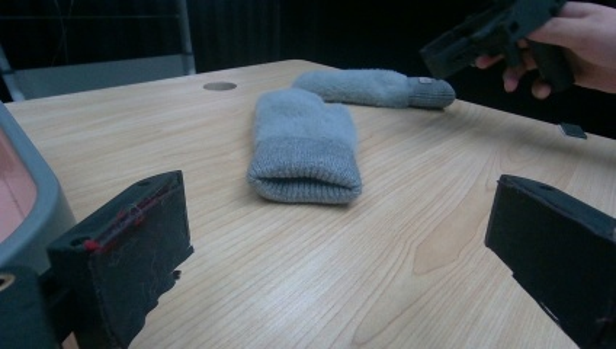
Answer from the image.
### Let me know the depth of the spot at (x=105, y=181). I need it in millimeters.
About 244 millimeters.

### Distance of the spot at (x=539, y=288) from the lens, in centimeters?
About 7.7 centimeters.

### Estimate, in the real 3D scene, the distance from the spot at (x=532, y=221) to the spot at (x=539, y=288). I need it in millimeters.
About 16 millimeters.

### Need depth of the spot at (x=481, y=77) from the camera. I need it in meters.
About 0.583 meters.

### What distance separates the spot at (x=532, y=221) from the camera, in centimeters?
About 7.8 centimeters.

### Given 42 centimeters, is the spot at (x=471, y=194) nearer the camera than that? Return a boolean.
True

